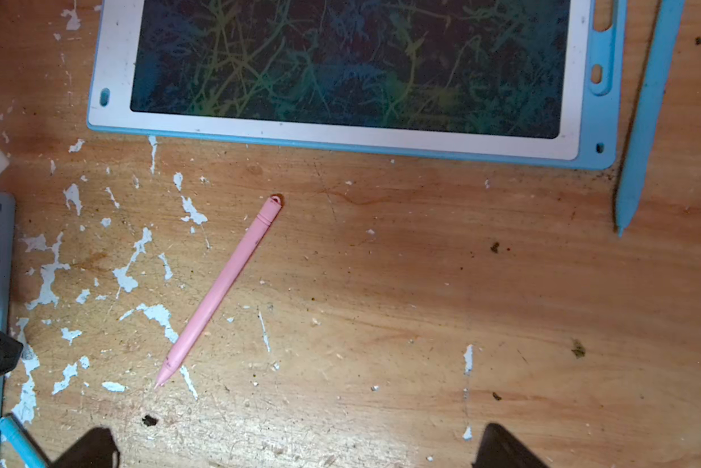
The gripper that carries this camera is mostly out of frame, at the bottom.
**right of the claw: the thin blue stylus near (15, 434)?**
No

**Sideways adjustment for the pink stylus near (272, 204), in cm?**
1.6 centimetres left

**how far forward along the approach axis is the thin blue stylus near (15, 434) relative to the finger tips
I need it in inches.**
Roughly 3.5 inches

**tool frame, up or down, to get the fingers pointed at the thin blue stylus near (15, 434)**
Down

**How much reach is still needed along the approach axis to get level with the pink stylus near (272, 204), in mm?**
Roughly 129 millimetres

